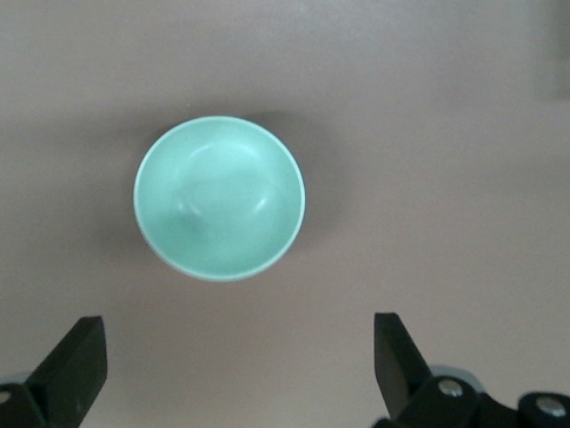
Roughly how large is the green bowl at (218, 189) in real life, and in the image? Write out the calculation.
True size ~ 13.6 cm
Opposite edges: (134, 198), (304, 198)
Apparent size = 304 - 134 = 170 px
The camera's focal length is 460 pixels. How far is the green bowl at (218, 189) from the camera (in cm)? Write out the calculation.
Depth = focal length * true size / apparent size = 460 * 13.6 / 170 = 36.8 cm
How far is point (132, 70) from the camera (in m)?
0.385
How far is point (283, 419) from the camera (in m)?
0.451
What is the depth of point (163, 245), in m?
0.370
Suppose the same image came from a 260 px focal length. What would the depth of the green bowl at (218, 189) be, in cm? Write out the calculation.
Depth = focal length * true size / apparent size = 260 * 13.6 / 170 = 20.8 cm
